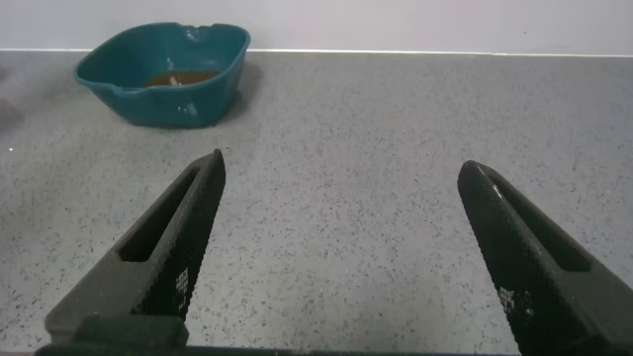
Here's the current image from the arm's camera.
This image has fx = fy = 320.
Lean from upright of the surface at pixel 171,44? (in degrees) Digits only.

14

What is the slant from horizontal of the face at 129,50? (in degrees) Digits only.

77

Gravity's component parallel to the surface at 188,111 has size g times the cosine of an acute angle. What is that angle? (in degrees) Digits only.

20

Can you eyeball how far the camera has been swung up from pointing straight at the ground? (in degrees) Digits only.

46

